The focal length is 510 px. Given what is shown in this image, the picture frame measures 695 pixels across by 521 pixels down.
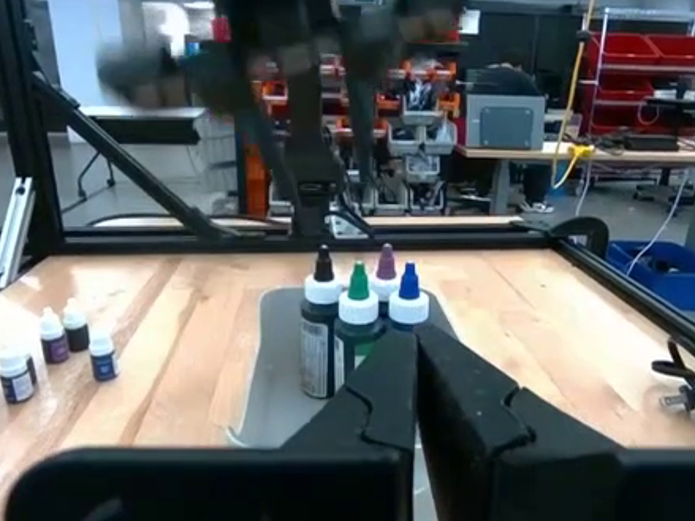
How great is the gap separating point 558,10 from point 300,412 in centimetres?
486.0

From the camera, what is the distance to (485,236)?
29.89 inches

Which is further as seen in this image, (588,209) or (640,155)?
(588,209)

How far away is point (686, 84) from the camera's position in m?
3.755

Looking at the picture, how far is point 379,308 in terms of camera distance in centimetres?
37.4

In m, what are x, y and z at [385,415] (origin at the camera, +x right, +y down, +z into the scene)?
(0.005, 0.020, 0.066)

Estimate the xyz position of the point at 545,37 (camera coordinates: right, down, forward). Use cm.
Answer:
(170.2, -191.5, 431.3)

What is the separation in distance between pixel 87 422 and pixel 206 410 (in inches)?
3.30

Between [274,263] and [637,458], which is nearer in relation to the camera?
[637,458]

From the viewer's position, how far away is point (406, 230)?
0.789 metres

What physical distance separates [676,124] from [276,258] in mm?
3927

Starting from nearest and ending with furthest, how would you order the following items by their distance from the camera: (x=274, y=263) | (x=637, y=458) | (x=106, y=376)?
1. (x=637, y=458)
2. (x=106, y=376)
3. (x=274, y=263)

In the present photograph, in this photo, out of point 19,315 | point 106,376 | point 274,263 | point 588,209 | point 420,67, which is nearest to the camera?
point 106,376

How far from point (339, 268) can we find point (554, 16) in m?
4.529

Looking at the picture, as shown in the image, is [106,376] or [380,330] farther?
[106,376]

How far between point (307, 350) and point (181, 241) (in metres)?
0.395

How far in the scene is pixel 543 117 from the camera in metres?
2.194

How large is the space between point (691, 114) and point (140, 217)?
12.654 feet

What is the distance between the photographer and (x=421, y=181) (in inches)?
89.03

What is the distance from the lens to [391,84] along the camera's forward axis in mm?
2140

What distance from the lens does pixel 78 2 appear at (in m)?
4.227

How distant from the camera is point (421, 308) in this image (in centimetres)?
34.7

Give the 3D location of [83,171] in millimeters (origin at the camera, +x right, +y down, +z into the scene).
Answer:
(-2110, -710, 4148)
